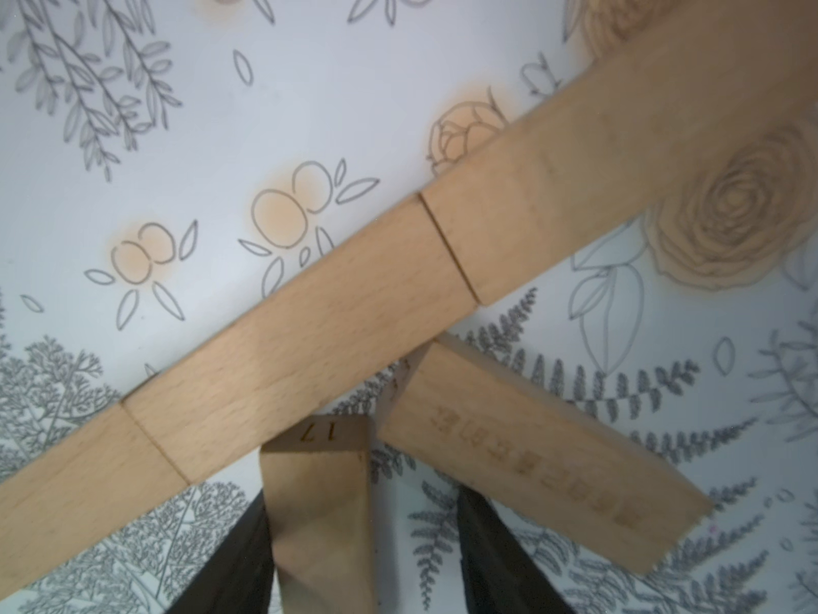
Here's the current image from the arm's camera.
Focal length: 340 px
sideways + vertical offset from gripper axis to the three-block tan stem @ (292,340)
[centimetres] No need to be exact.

2 cm to the left, then 5 cm up

